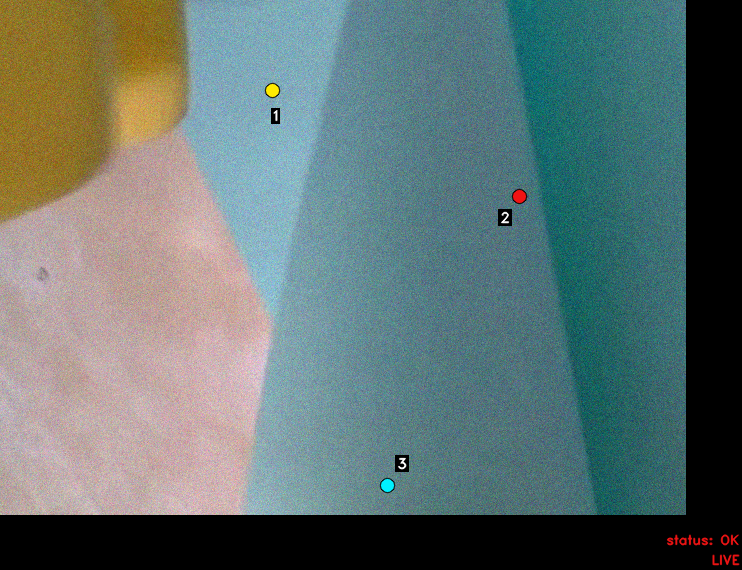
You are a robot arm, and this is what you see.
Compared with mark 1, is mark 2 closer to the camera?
Yes.

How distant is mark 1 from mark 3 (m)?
0.062 m.

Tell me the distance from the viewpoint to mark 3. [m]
0.103 m.

